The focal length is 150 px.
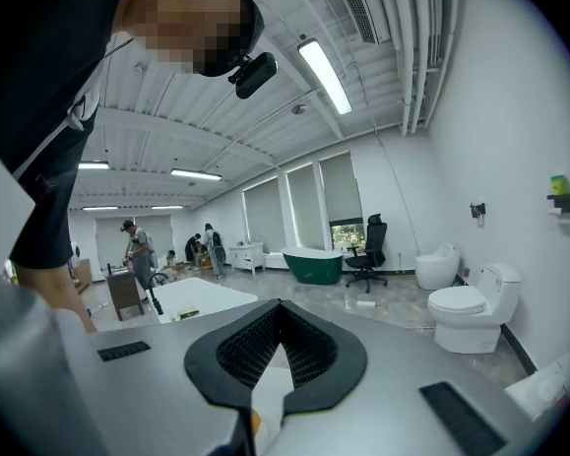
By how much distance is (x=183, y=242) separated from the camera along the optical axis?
472.9 cm

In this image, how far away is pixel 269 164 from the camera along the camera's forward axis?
3320mm

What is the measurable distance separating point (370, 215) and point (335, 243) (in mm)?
958

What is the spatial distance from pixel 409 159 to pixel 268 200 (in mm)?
3297

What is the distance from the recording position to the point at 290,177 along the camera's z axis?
355.6cm

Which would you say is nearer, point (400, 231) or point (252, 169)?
point (400, 231)

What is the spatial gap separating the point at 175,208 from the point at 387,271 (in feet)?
20.997

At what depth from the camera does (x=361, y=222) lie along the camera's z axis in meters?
2.764

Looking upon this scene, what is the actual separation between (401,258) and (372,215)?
95.5 cm

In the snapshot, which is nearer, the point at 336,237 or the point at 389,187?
the point at 389,187

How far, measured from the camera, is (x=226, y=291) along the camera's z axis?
1442mm

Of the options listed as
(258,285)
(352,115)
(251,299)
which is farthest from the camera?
(258,285)

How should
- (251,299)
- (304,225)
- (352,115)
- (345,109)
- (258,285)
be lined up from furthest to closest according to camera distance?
(304,225), (258,285), (352,115), (345,109), (251,299)

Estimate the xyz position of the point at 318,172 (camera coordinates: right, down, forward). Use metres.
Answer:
(0.740, -1.213, 3.127)

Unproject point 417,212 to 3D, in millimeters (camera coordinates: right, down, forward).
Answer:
(2260, -264, 2046)

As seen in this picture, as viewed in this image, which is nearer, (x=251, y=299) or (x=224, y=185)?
(x=251, y=299)

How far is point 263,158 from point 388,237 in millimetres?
3015

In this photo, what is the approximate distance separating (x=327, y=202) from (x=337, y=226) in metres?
0.548

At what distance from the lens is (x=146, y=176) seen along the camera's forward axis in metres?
2.568

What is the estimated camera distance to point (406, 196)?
2153mm

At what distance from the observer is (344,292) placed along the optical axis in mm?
2137

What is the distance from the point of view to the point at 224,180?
170.53 inches

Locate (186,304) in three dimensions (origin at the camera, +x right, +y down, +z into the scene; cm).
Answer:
(-121.9, 96.0, 152.5)
